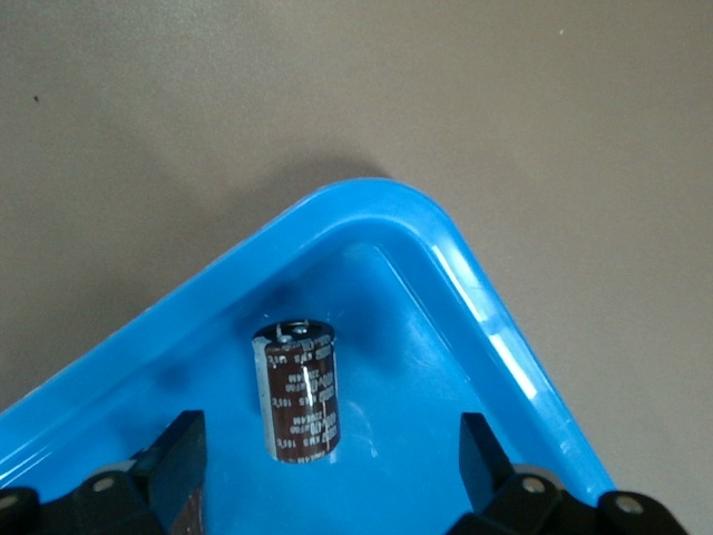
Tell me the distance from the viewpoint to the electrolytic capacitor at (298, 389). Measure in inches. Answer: About 5.9in.
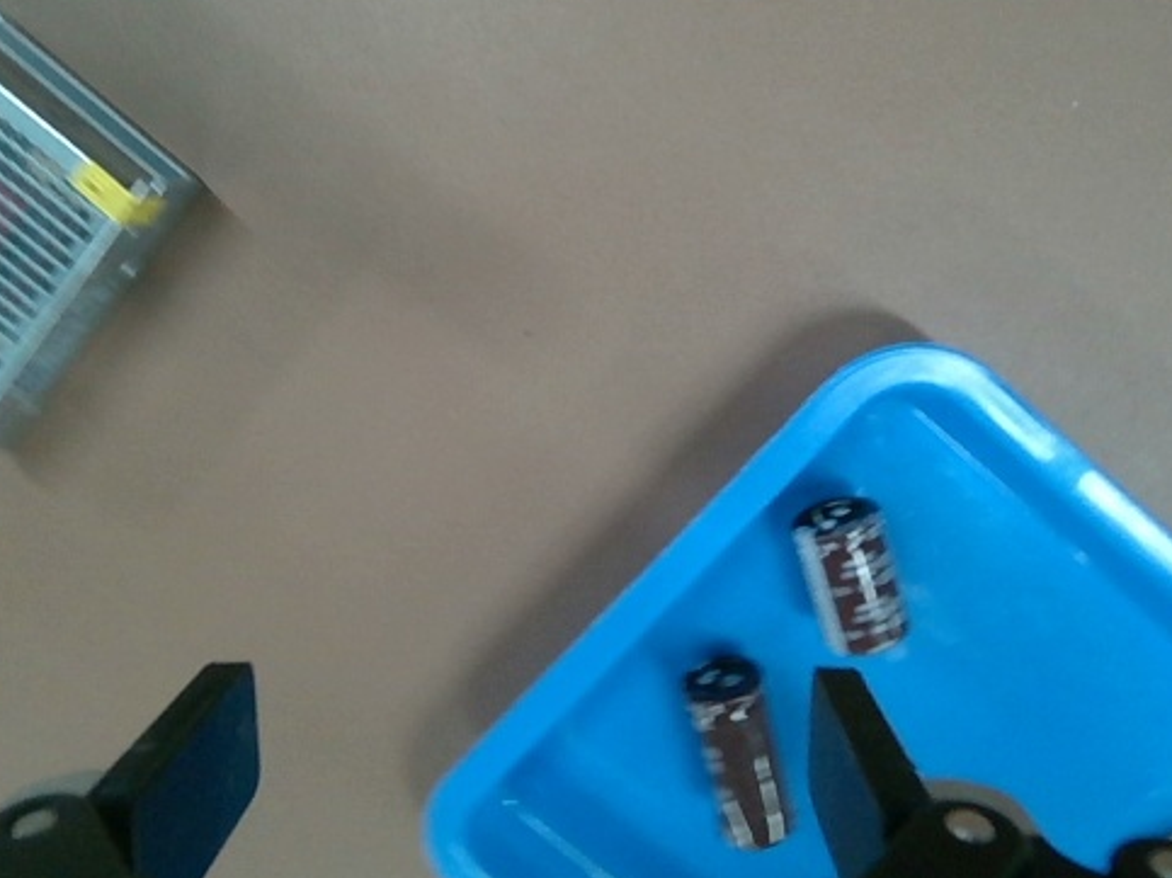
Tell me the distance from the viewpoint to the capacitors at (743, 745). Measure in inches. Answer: About 12.7in.
